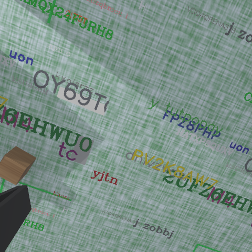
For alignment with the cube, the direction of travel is left.
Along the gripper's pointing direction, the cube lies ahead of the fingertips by 9 in.
